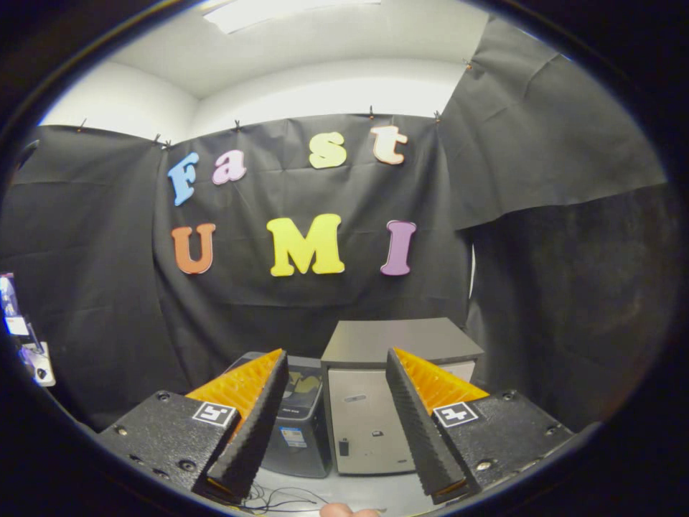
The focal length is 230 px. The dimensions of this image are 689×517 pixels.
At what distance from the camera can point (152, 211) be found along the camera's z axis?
1.04 m

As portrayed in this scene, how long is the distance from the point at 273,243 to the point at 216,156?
2.409ft

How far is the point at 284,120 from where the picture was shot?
1041 millimetres

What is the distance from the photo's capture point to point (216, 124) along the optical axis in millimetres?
1096

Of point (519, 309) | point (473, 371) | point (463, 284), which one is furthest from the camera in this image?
point (463, 284)

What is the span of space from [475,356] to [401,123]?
4.186 ft

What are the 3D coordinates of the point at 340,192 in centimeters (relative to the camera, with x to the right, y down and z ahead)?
(-1.8, -36.6, 107.1)

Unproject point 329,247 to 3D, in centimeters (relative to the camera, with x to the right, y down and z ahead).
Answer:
(-6.9, -6.0, 108.4)

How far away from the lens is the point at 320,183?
106.1cm

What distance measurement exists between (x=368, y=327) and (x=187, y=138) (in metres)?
1.79

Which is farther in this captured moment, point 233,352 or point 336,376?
point 233,352

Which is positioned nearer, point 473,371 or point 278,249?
point 473,371

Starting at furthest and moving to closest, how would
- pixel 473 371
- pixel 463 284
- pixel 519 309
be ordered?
pixel 463 284 → pixel 519 309 → pixel 473 371

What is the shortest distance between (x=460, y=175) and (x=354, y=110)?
27.87 inches

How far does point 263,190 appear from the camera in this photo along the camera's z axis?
1.06 m

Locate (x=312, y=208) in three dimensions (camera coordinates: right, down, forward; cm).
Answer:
(-15.1, -27.2, 107.0)

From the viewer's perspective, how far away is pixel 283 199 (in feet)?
3.49

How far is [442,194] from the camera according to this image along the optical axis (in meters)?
1.06

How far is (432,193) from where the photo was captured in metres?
1.08

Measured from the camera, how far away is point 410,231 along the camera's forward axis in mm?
1088

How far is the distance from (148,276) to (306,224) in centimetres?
103.7

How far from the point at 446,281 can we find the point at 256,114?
1541 mm
